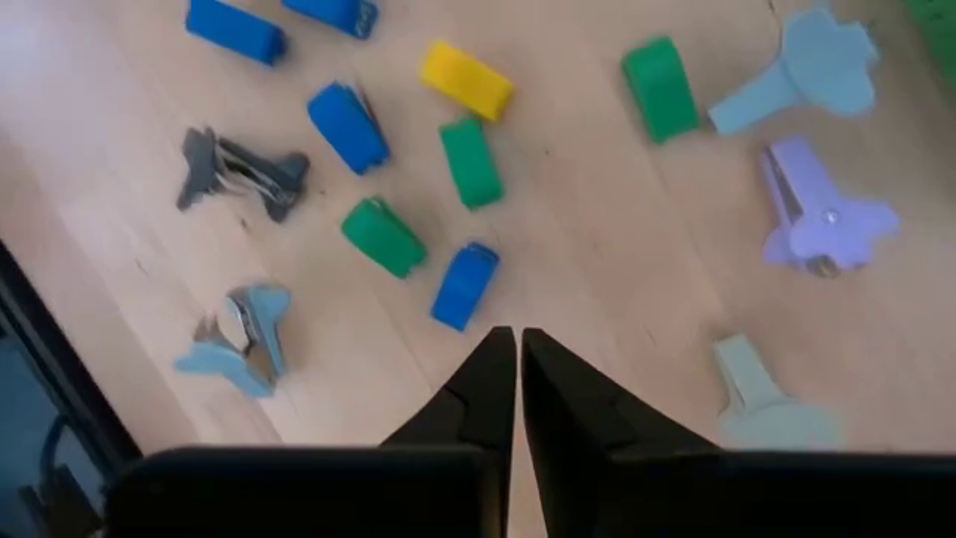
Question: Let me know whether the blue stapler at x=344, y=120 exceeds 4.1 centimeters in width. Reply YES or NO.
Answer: NO

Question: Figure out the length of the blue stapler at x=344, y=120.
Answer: I'd guess 3.8 centimeters.

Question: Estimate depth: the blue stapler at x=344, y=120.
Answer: The blue stapler at x=344, y=120 sits about 20.6 centimeters away.

